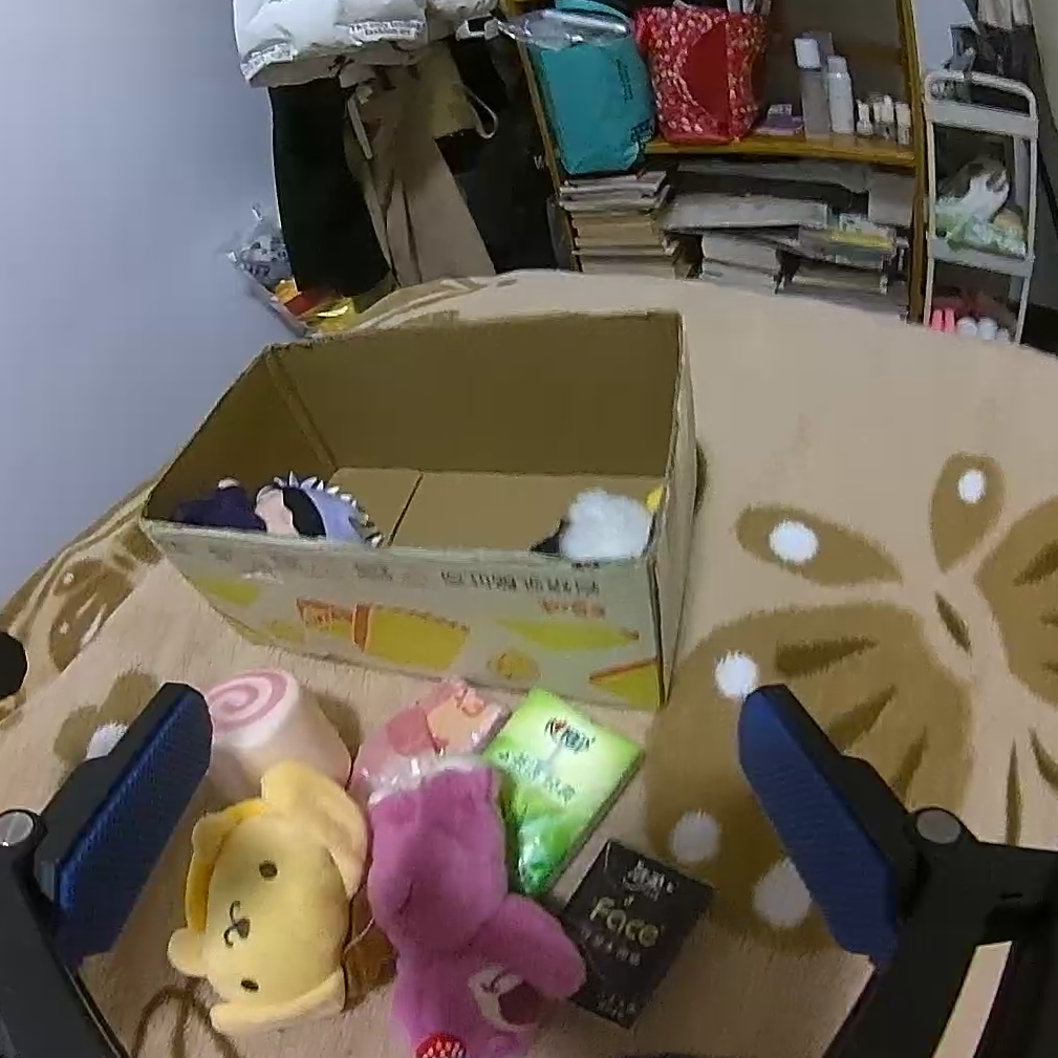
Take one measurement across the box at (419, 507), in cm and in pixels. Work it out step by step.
Physical size: about 17.6 cm
Edges: (400, 670), (441, 326)
Size in pixels = sqrt((441 - 400)^2 + (670 - 326)^2) = 346 px
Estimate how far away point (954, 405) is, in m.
0.347
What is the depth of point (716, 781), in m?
0.238
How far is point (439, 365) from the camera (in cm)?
34.5
